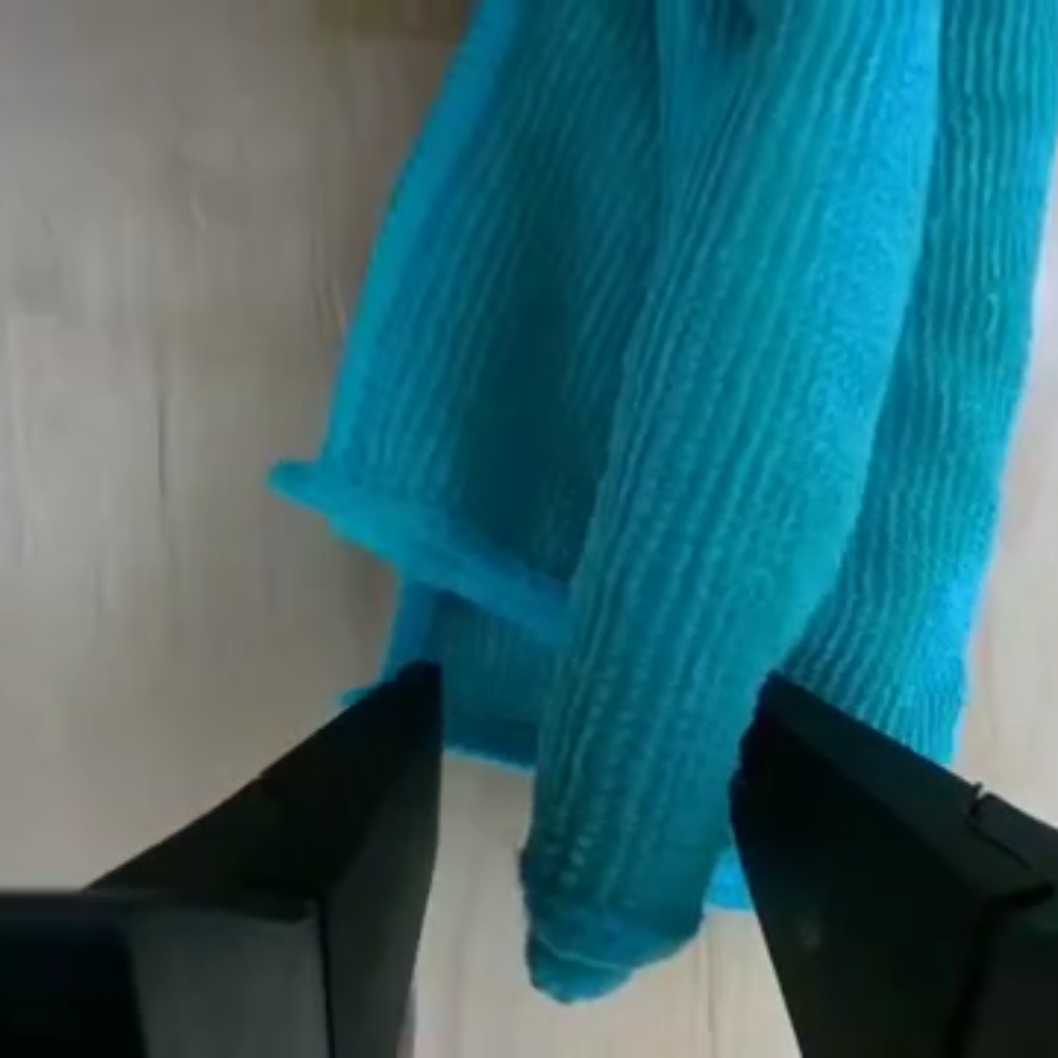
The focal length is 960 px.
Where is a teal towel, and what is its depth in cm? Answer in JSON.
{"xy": [677, 398], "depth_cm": 8.6}
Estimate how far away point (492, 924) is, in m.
0.12
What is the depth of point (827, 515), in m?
0.09
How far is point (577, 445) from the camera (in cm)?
11.0
